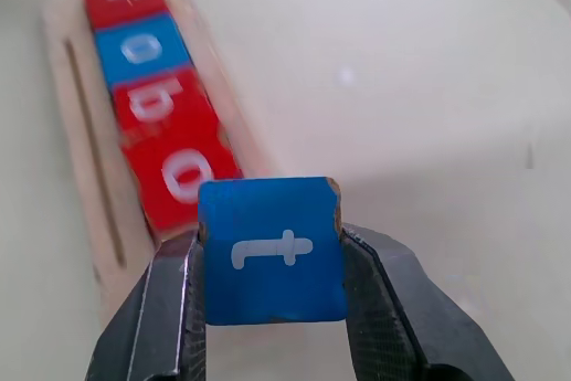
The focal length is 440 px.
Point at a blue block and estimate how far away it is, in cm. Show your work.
Location: (273, 255)
Edge pixels: (268, 179), (276, 320)
Size in pixels = sqrt((276 - 268)**2 + (320 - 179)**2) = 141 px
Real size ~ 3.2 cm
Distance = focal length * real size / size in pixels = 440 * 3.2 / 141 = 10.0 cm
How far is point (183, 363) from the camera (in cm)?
6.0
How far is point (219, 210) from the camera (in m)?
0.10
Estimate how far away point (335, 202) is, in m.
0.10
